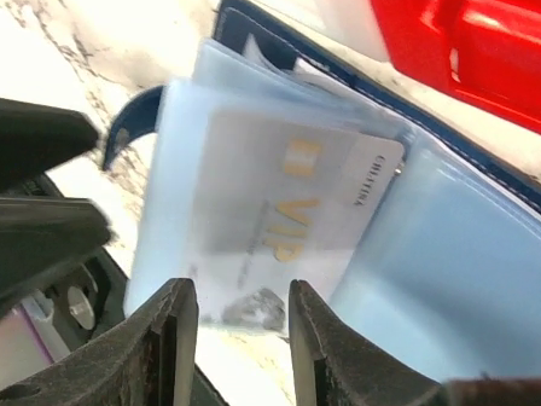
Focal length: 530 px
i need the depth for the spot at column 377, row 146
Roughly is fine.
Around 6 in
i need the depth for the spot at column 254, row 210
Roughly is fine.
Around 6 in
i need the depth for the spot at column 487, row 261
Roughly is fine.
Around 5 in
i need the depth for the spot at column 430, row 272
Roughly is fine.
Around 6 in
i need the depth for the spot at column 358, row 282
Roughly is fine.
Around 6 in
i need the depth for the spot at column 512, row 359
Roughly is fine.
Around 5 in
